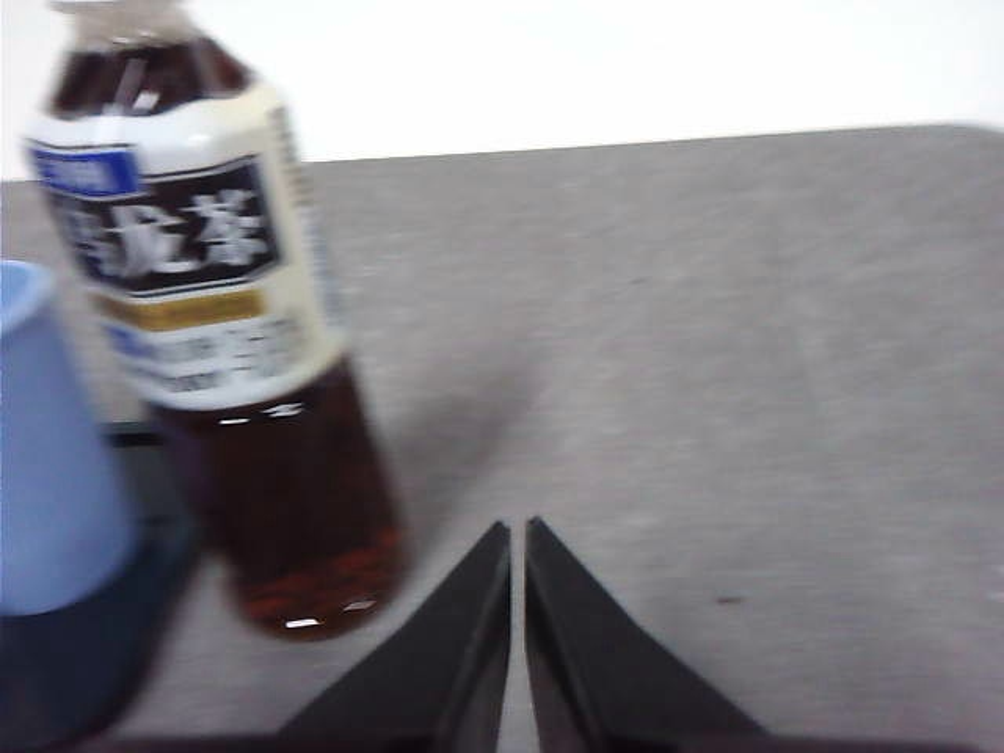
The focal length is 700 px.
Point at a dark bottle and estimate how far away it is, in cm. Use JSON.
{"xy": [220, 316], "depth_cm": 17.2}
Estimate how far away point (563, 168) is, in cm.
63.6
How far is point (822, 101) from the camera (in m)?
0.652
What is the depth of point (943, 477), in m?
0.290
